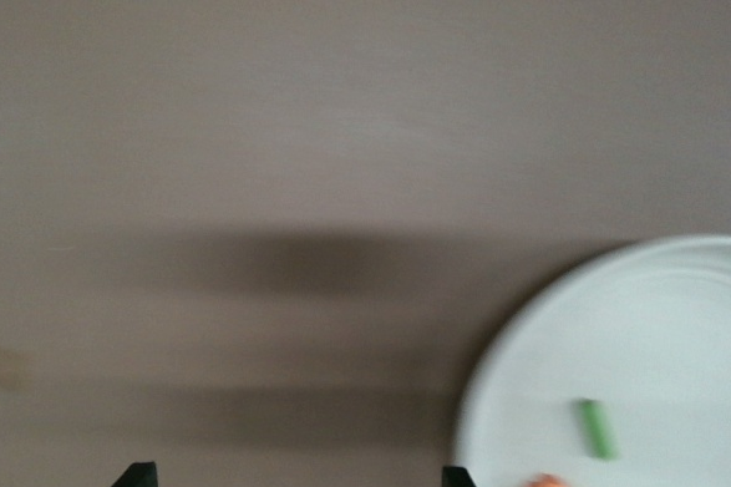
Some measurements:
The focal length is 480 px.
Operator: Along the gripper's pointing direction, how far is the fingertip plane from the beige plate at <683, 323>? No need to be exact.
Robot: 7 cm
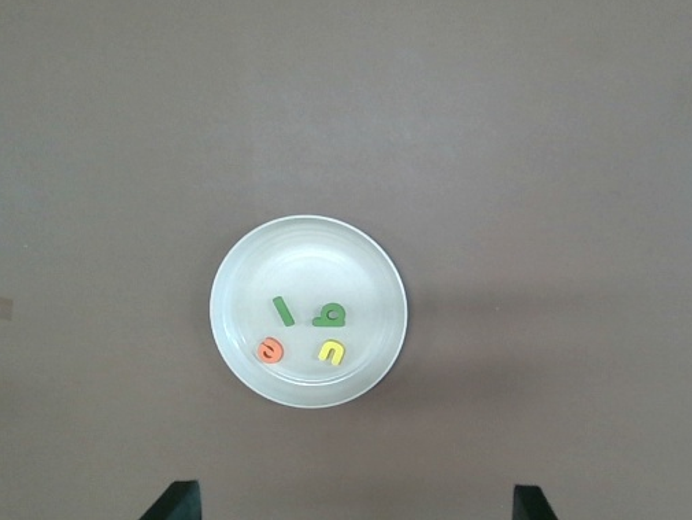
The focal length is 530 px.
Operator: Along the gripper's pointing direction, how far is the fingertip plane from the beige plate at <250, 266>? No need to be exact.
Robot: 39 cm
